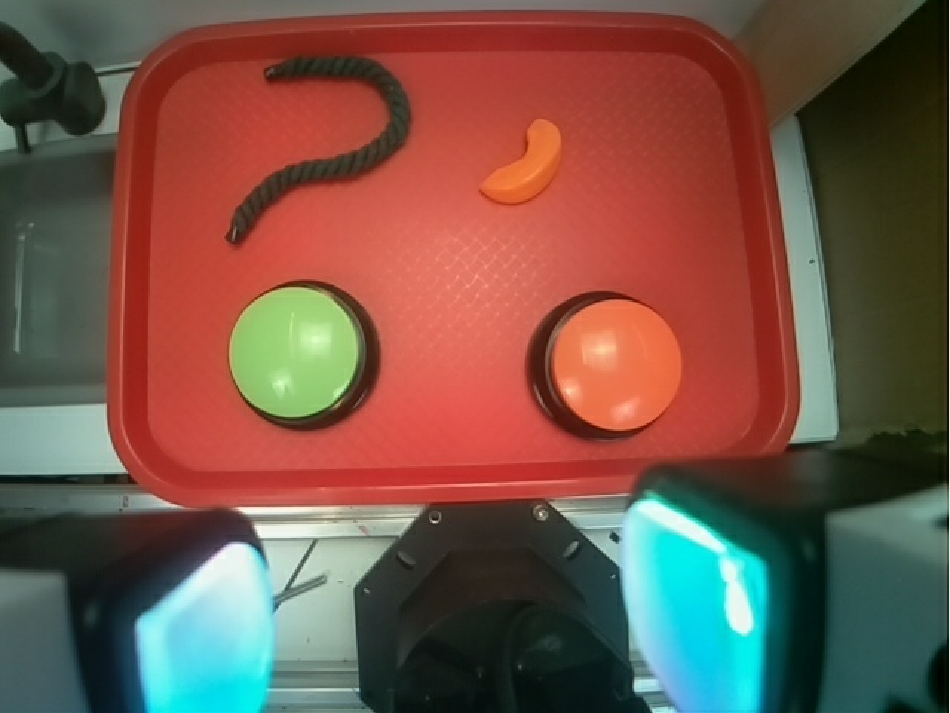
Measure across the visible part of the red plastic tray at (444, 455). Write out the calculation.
Actual size: about 43.0 cm
Edges: (114, 263), (783, 252)
Size in pixels = sqrt((783 - 114)^2 + (263 - 252)^2) = 669 px
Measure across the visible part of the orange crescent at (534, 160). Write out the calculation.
Actual size: about 6.0 cm
Edges: (500, 202), (558, 131)
Size in pixels = sqrt((558 - 500)^2 + (202 - 131)^2) = 92 px
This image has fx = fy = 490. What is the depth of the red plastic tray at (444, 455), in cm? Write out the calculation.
Depth = focal length * actual size / size in pixels = 490 * 43.0 / 669 = 31.5 cm
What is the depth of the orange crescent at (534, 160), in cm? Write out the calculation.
Depth = focal length * actual size / size in pixels = 490 * 6.0 / 92 = 32.0 cm
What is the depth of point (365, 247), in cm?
31.3
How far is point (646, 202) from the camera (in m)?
0.314
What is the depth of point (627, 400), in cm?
27.2
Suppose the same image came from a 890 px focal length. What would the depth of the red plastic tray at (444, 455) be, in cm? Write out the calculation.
Depth = focal length * actual size / size in pixels = 890 * 43.0 / 669 = 57.2 cm
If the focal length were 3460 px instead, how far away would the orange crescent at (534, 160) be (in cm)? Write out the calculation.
Depth = focal length * actual size / size in pixels = 3460 * 6.0 / 92 = 225.7 cm
